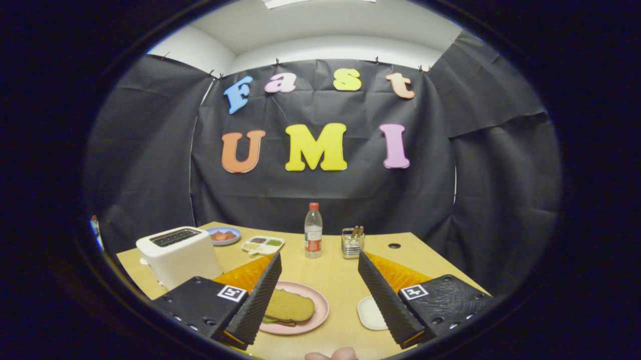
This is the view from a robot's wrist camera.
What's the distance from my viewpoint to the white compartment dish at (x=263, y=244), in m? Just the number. 0.596
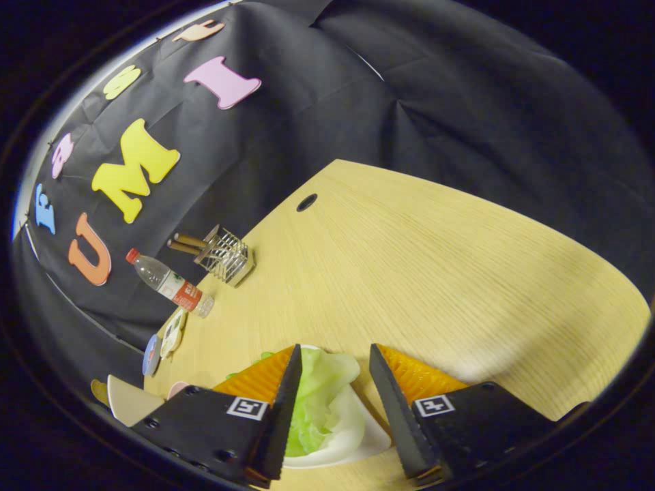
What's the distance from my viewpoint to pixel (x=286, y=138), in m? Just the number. 0.645
